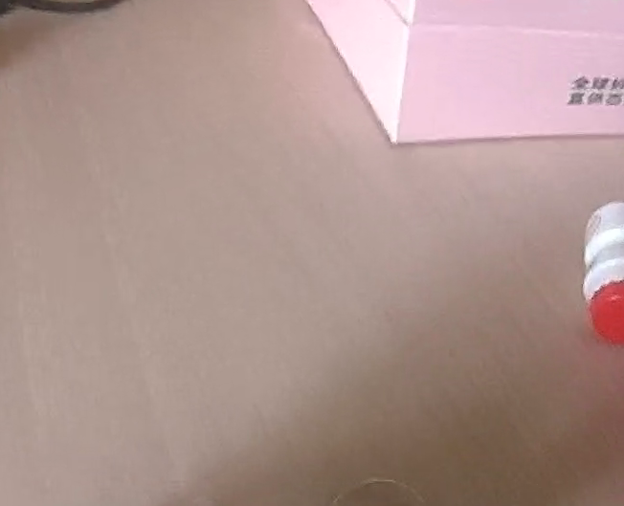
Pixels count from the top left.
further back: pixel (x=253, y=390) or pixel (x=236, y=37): pixel (x=236, y=37)
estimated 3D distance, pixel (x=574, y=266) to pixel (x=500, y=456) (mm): 85
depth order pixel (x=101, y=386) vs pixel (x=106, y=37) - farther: pixel (x=106, y=37)
